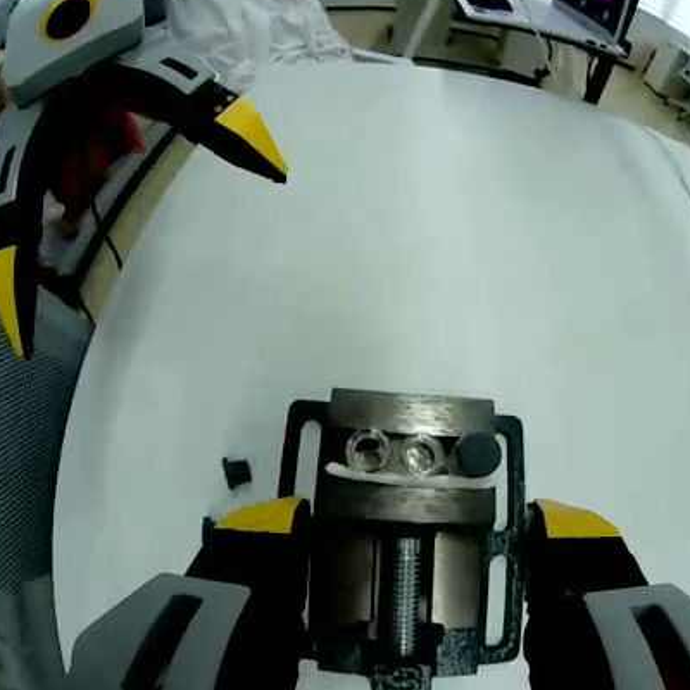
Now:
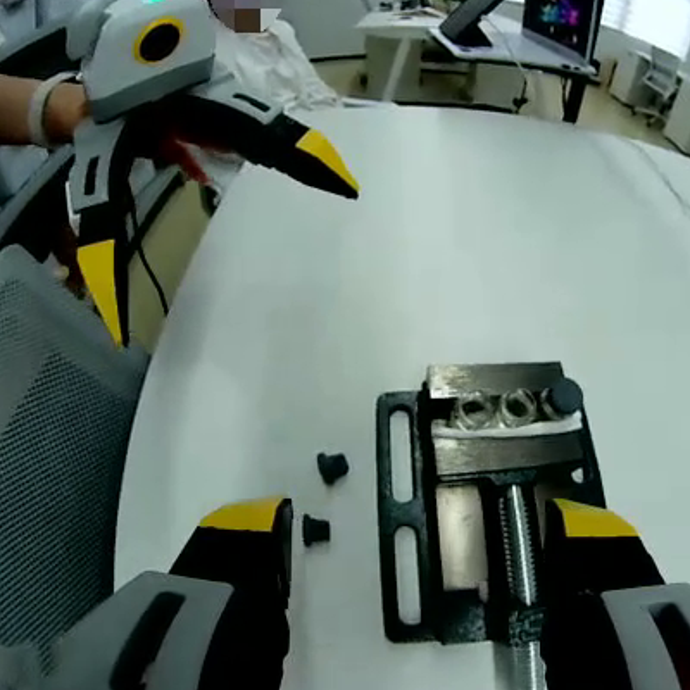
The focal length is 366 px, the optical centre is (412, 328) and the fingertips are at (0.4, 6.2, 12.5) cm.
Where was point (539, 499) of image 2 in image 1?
[438, 552]
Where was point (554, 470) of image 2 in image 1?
[457, 527]
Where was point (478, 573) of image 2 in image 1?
[363, 613]
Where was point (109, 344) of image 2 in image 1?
[56, 318]
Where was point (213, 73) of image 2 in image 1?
[144, 37]
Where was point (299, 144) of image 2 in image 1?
[220, 117]
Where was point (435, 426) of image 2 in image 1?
[326, 460]
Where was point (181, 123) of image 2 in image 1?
[113, 92]
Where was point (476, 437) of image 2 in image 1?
[368, 481]
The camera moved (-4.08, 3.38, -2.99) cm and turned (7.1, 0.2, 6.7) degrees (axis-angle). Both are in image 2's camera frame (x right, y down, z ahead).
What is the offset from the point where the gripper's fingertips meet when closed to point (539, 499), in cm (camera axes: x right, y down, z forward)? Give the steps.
Same point in image 1: (438, 552)
Lens distortion: too large to triangulate
Depth by eye ≈ 16.6 cm
Right of the camera ≈ 6.5 cm
Down from the camera ≈ 8.8 cm
From the fingertips = (right, down, depth) − fingertips = (6.5, 8.8, 16.6) − (0.4, 6.2, 12.5) = (6.1, 2.6, 4.1) cm
Between the fingers? no
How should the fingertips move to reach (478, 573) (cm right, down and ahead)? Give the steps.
Same point in image 1: (363, 613)
Lens distortion: too large to triangulate
Depth by eye ≈ 14.7 cm
Right of the camera ≈ 3.2 cm
Down from the camera ≈ 11.9 cm
From the fingertips = (right, down, depth) − fingertips = (3.2, 11.9, 14.7) − (0.4, 6.2, 12.5) = (2.8, 5.7, 2.2) cm
Between the fingers? no
